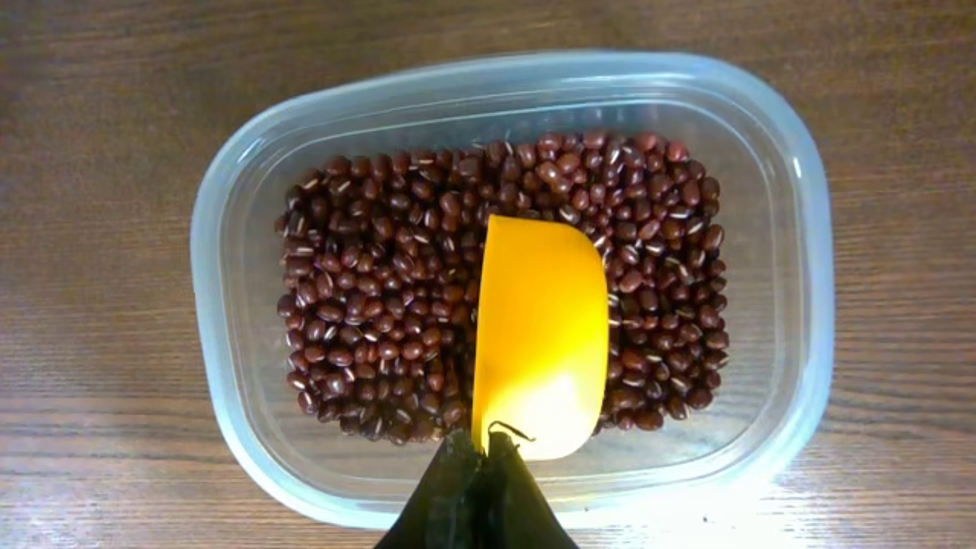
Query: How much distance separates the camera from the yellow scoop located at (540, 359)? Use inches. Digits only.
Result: 4.2
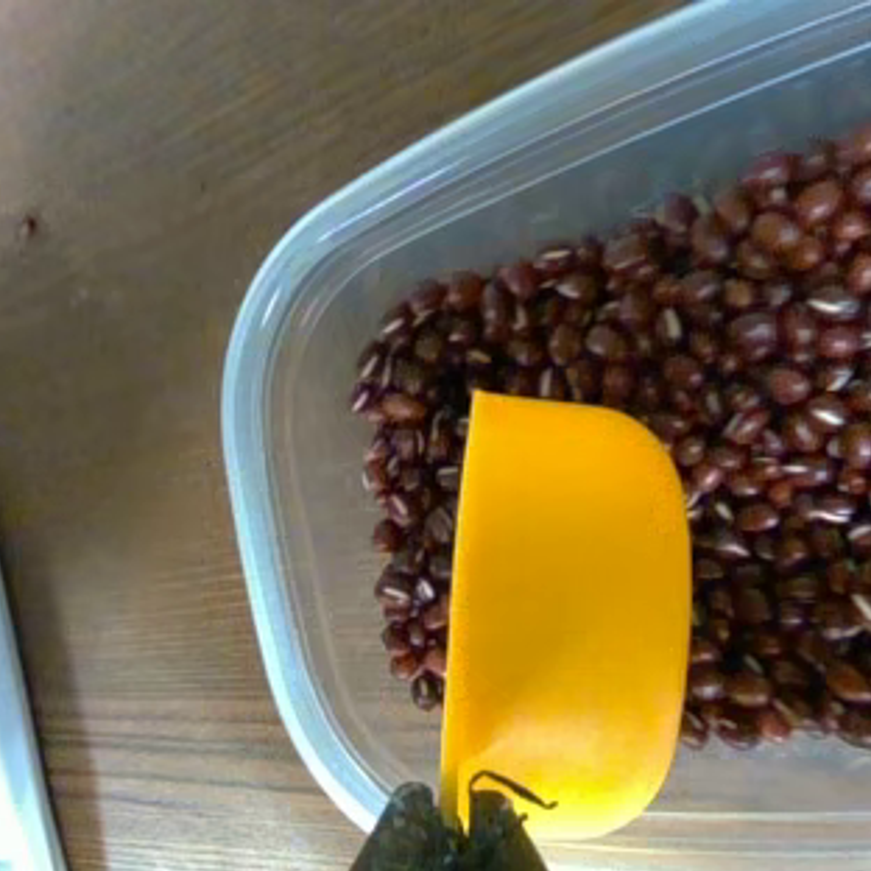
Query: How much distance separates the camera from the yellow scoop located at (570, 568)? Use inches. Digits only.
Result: 4.3
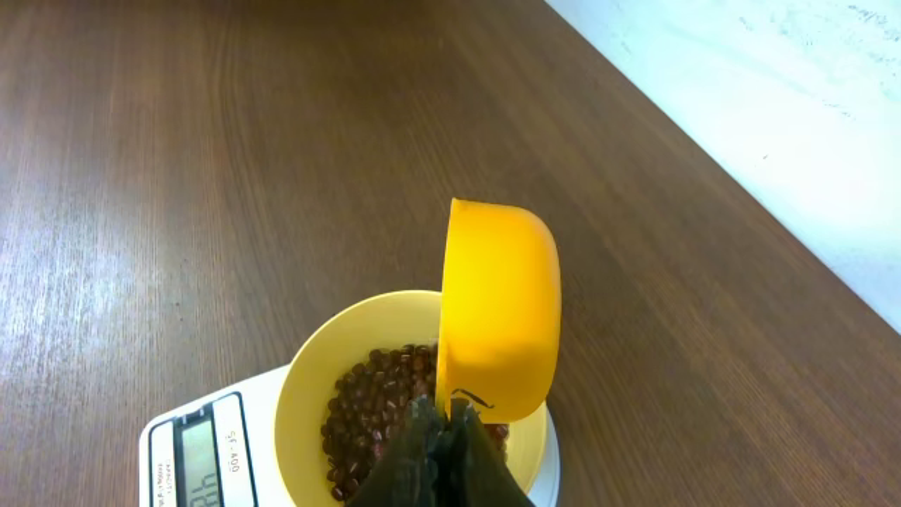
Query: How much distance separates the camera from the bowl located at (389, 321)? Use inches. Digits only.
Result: 9.6
